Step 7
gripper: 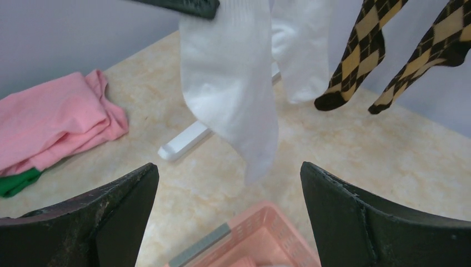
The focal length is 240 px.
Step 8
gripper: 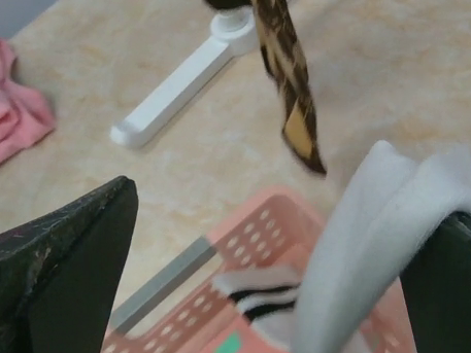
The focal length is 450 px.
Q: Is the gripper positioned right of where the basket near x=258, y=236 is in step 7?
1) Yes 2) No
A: 2) No
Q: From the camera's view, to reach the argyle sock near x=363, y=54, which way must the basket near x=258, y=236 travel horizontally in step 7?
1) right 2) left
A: 1) right
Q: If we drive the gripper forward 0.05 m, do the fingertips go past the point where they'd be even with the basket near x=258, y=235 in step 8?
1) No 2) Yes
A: 1) No
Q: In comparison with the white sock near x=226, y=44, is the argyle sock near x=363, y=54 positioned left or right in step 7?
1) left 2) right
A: 2) right
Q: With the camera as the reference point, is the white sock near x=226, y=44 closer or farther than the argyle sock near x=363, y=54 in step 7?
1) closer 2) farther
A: 1) closer
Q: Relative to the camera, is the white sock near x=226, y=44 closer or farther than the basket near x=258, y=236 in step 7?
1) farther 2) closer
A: 2) closer
